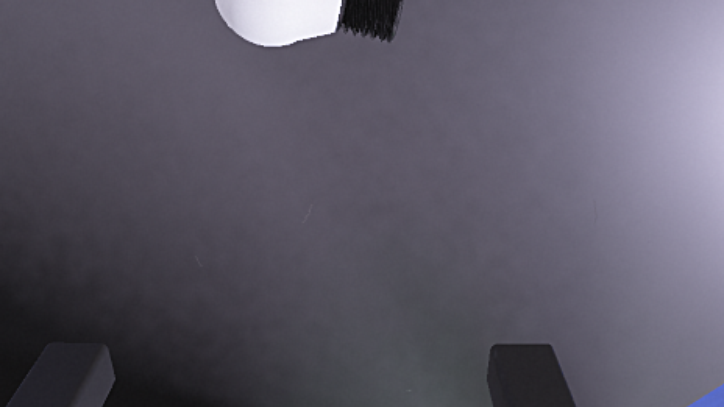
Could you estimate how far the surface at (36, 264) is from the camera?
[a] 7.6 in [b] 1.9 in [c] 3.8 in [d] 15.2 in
d
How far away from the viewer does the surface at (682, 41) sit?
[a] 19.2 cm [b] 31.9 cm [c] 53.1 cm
b
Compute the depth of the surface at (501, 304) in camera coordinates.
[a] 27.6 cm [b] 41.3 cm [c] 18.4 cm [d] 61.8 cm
b
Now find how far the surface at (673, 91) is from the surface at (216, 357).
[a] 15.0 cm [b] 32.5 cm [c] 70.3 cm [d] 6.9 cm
b
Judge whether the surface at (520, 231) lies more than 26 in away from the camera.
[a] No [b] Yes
a
